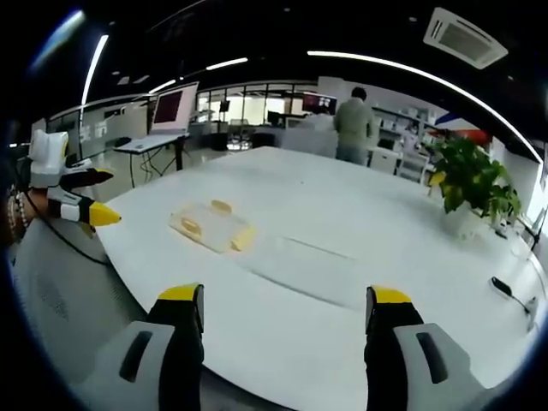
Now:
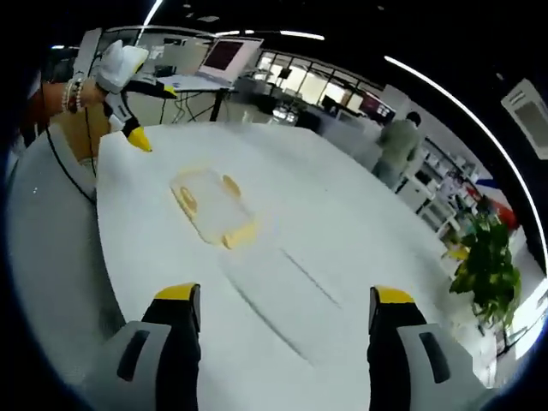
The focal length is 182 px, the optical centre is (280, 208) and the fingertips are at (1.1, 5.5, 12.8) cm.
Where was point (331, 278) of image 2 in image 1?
[337, 242]
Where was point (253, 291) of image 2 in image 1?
[277, 274]
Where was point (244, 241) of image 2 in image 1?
[249, 241]
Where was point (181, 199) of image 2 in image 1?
[184, 229]
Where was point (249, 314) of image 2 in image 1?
[281, 290]
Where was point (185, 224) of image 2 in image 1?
[194, 246]
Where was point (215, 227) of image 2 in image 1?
[221, 240]
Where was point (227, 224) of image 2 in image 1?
[230, 234]
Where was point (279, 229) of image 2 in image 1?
[274, 224]
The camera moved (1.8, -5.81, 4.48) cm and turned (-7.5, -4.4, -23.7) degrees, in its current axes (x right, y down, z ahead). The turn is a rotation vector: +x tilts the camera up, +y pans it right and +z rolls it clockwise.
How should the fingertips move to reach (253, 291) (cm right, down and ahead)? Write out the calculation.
Match in image 1: (277, 274)
Lens distortion: too large to triangulate
Depth by eye: about 23.4 cm
Right of the camera: about -3.7 cm
Down from the camera: about 11.7 cm
From the fingertips = (right, down, depth) - fingertips = (-3.7, 11.7, 23.4) - (1.1, 5.5, 12.8) = (-4.8, 6.2, 10.6) cm
Between the fingers? no
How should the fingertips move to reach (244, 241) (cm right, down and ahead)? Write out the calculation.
Match in image 1: (249, 241)
Lens distortion: small
Corrected for the turn = (249, 241) rotated by (7.5, 4.4, 23.7) degrees = (258, 205)
Parallax in y = 205 - 241 = -36 px
Pixels from centre = 205 - 208 = -3 px
Depth = (focal length * move down - pixels from centre * move ahead) / parallax = (182 * (-5.81) - (-3) * 4.48) / (-36) = (-1057.42 - (-13.44)) / (-36) = -1043.98 / (-36) = 29.0 cm
Right of the camera: about -6.0 cm
Down from the camera: about 5.4 cm
From the fingertips = (right, down, depth) - fingertips = (-6.0, 5.4, 29.0) - (1.1, 5.5, 12.8) = (-7.1, -0.1, 16.2) cm
Between the fingers? no
